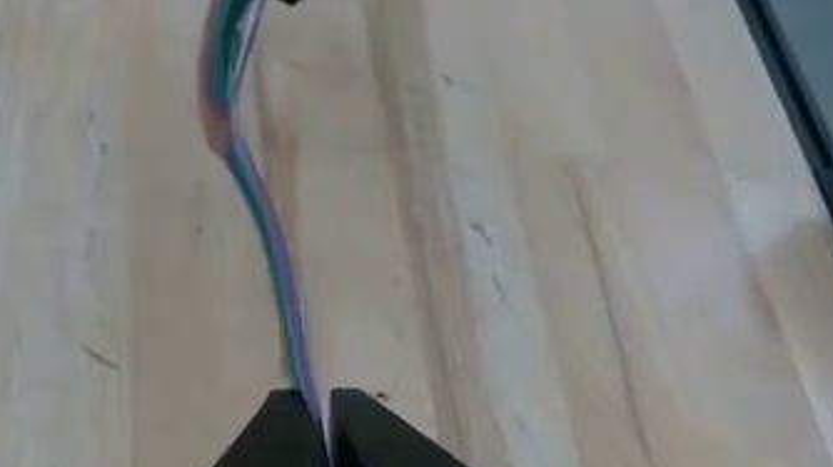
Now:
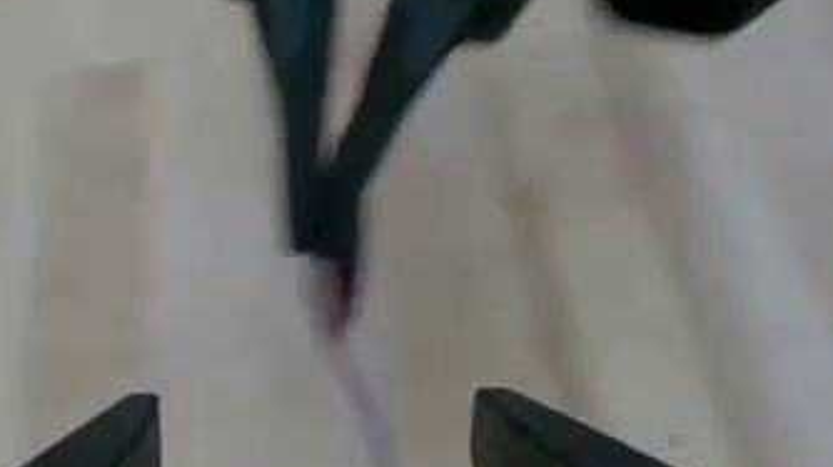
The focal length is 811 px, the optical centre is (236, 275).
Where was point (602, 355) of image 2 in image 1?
[330, 303]
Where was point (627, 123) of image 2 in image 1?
[383, 81]
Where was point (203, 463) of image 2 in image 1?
out of view
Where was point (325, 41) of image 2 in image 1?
moved
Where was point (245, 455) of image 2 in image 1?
out of view
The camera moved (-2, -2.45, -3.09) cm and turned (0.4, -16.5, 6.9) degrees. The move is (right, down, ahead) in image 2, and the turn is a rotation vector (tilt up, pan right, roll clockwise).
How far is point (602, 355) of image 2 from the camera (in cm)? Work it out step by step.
Same point in image 1: (330, 303)
Lens distortion: small
Corrected for the turn = (330, 303) rotated by (-0.4, 16.5, -6.9) degrees = (585, 284)
Disparity in y = 284 - 355 = -71 px
Pixels from centre = 284 - 275 = 9 px
Depth = (focal length · move down - pixels from centre · move ahead) / disparity = (811 · (-2.45) - 9 · (-3.09)) / (-71) = (-1986.95 - (-27.81)) / (-71) = -1959.14 / (-71) = 27.6 cm
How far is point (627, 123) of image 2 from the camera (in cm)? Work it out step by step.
Same point in image 1: (383, 81)
Lens distortion: small
Corrected for the turn = (383, 81) rotated by (-0.4, 16.5, -6.9) degrees = (616, 36)
Disparity in y = 36 - 123 = -87 px
Pixels from centre = 36 - 275 = -239 px
Depth = (focal length · move down - pixels from centre · move ahead) / disparity = (811 · (-2.45) - (-239) · (-3.09)) / (-87) = (-1986.95 - 738.51) / (-87) = -2725.46 / (-87) = 31.3 cm
